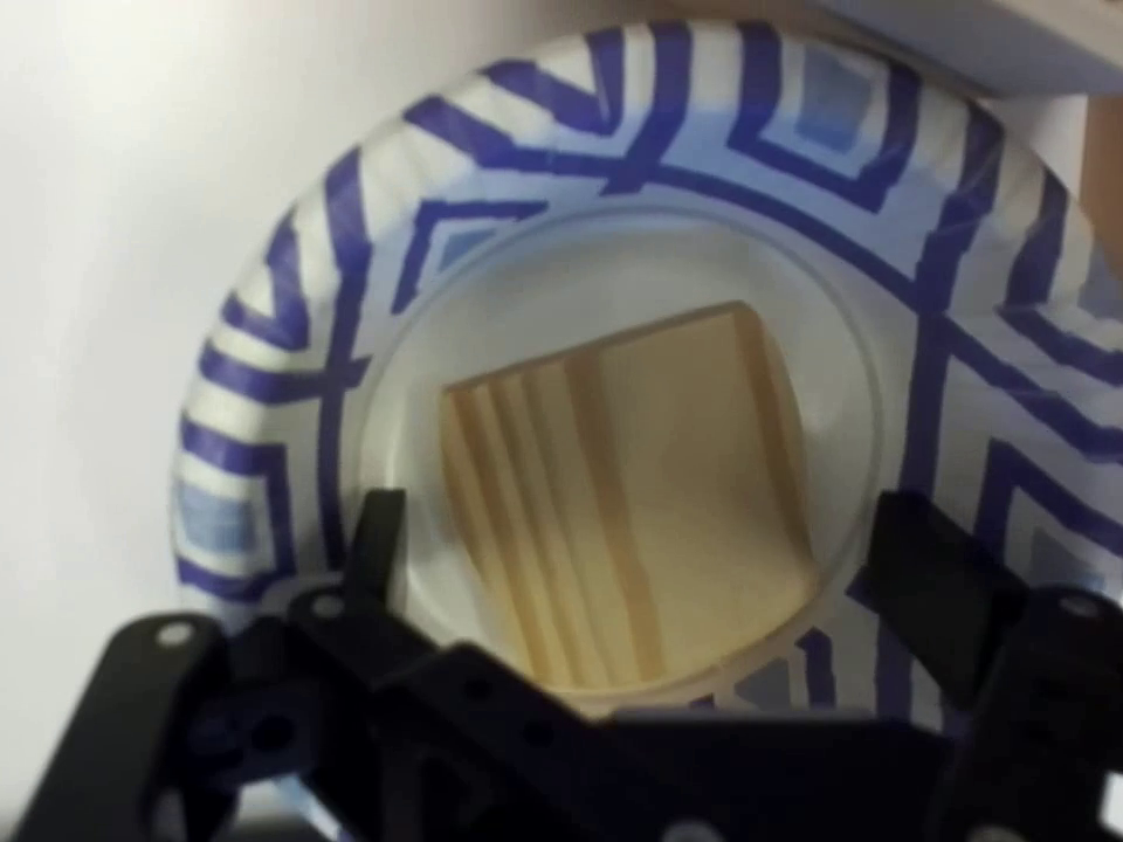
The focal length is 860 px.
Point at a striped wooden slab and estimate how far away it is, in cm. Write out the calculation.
Position in the image: (631, 490)
Opposite edges: (584, 345), (688, 682)
Apparent size = √((688 − 584)² + (682 − 345)²) = 353 px
Actual size ≈ 6.7 cm
Distance = focal length × actual size ÷ apparent size = 860 × 6.7 ÷ 353 = 16.3 cm
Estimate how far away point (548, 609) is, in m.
0.159
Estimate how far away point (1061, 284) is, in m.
0.115
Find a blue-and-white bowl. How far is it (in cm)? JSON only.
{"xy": [1005, 397], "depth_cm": 12.9}
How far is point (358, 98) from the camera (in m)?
0.137
